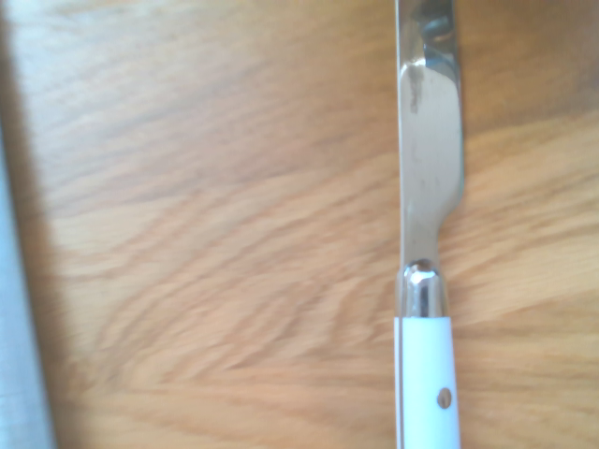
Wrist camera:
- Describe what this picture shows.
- A table knife with a shiny metal blade and a pale handle lies on a brown wood-grain surface, with a blurry grey edge along the left side.
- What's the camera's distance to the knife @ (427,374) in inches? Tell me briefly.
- Maybe 6.2 inches.
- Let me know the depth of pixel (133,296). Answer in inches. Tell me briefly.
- Somewhere near 6.7 inches.
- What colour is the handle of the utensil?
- The handle is white.
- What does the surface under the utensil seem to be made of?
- It seems to be made of wood, or something with a wood-grain look.
